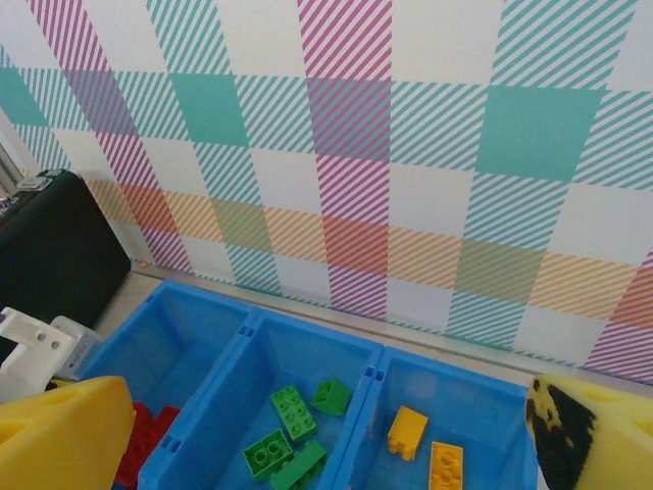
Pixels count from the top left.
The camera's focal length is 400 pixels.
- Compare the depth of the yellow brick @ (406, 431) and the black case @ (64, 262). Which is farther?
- The black case
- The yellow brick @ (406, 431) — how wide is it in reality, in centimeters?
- 3.2 centimeters
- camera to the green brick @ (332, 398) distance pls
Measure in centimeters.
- 47.9 centimeters
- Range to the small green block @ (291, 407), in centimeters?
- 48.0 centimeters
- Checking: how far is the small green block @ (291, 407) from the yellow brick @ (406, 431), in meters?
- 0.137 meters
